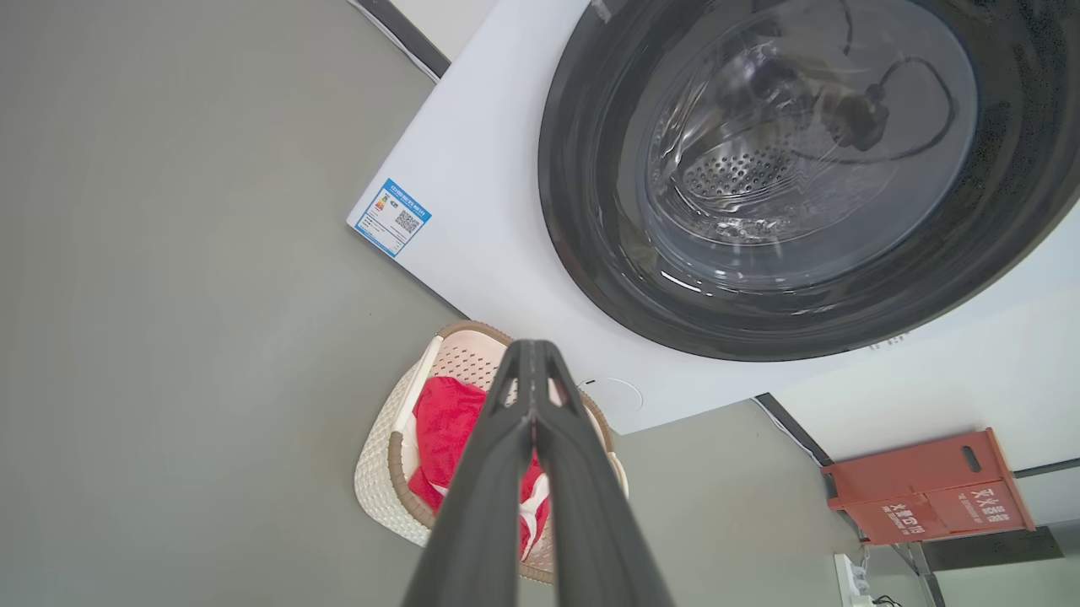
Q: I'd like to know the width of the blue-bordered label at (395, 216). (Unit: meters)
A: It's about 0.071m across.
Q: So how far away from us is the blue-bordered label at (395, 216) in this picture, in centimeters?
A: Depth: 57.8cm.
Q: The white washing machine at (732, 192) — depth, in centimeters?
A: I'd say 48.6cm.
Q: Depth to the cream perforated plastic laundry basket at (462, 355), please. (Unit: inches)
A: Maybe 22.2in.
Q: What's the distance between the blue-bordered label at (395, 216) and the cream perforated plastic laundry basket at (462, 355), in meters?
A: Around 0.217m.
